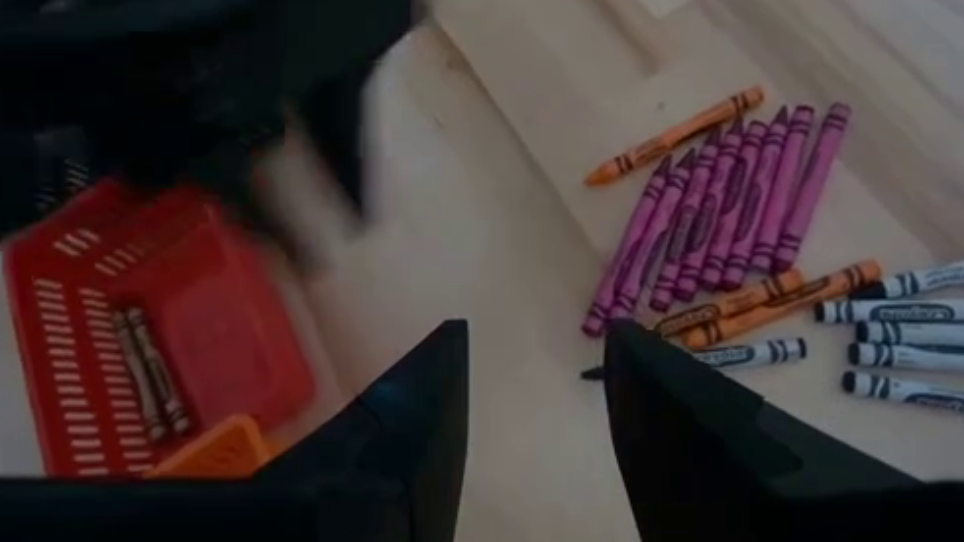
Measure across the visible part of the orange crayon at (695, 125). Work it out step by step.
Actual size ≈ 9.1 cm
Endpoints: (588, 182), (762, 91)
Size in pixels = √((762 - 588)² + (182 - 91)²) = 196 px
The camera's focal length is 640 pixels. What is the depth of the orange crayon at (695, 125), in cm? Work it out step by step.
Distance = focal length · actual size / size in pixels = 640 · 9.1 / 196 = 29.7 cm
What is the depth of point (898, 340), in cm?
24.6
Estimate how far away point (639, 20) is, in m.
0.34
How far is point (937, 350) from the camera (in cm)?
24.3
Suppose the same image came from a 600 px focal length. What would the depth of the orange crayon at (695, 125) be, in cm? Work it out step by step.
Distance = focal length · actual size / size in pixels = 600 · 9.1 / 196 = 27.9 cm
